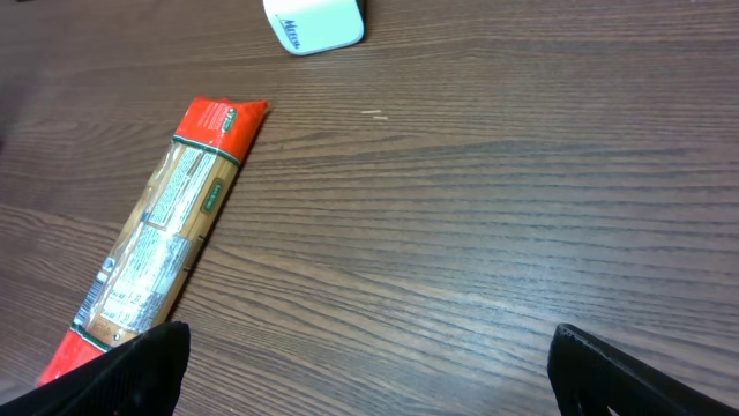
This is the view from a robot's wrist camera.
the point at (91, 291) depth value	31.9 cm
the point at (91, 291) distance from the point at (475, 355)	31.7 cm
farther from lens, the point at (475, 355) or the point at (68, 311)	the point at (68, 311)
direct distance the point at (68, 311)–the point at (237, 220)	19.8 cm
distance the point at (126, 321) to the point at (605, 394)	33.0 cm
the point at (126, 321) or the point at (605, 394) farther away	the point at (126, 321)
